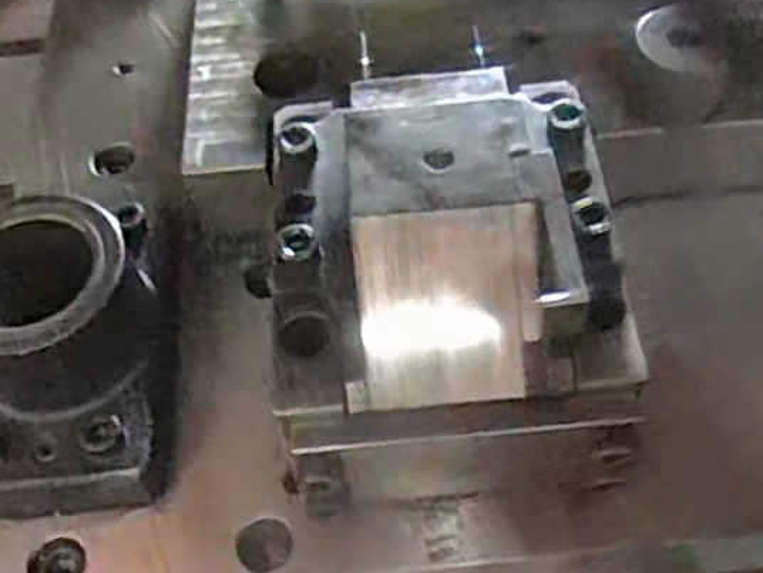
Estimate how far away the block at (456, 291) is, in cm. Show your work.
Edge pixels: (456, 71), (459, 494)
Actual size: about 16.0 cm
Size in pixels = sqrt((459 - 456)^2 + (494 - 71)^2) = 423 px
Focal length: about 980 px
Depth = focal length * actual size / size in pixels = 980 * 16.0 / 423 = 37.1 cm
